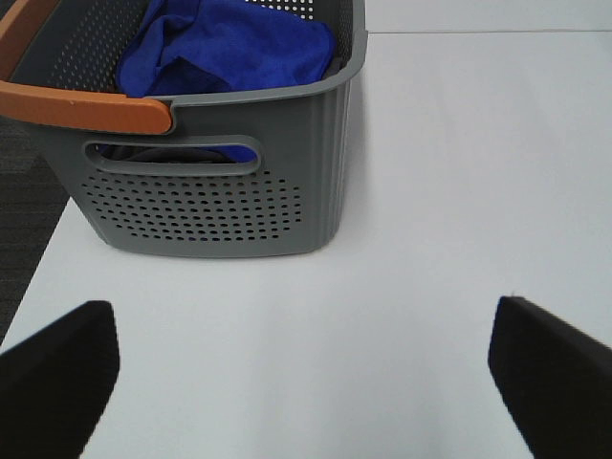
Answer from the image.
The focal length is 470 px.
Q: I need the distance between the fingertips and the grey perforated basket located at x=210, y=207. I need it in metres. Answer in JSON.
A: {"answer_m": 0.261}
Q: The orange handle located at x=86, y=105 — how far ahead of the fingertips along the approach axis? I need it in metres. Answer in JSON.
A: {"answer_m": 0.188}
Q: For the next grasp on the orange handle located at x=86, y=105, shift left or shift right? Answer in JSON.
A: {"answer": "left"}
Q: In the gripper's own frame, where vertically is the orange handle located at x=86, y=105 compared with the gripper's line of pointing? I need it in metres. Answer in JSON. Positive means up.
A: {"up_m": 0.029}
